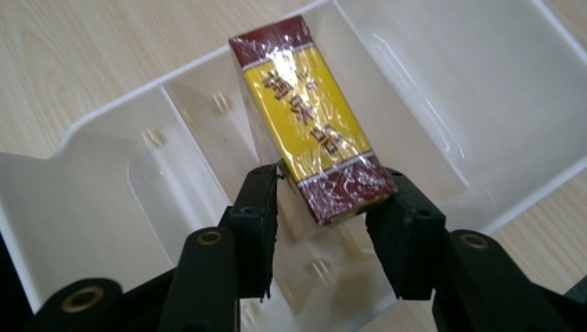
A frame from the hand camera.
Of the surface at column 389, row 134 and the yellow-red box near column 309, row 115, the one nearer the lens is the yellow-red box near column 309, row 115.
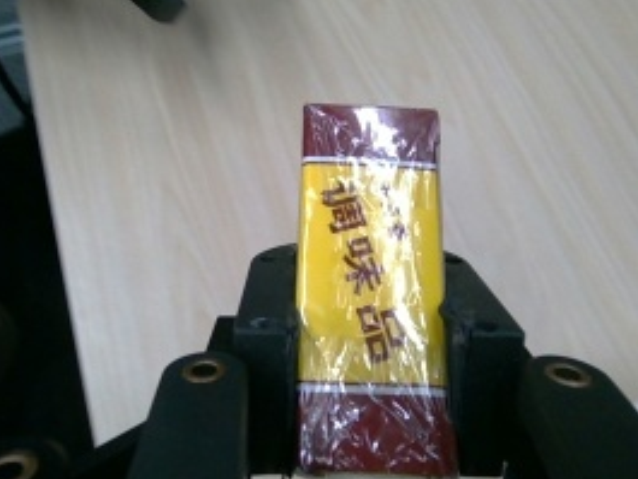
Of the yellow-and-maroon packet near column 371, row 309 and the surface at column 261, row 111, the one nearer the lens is the yellow-and-maroon packet near column 371, row 309.
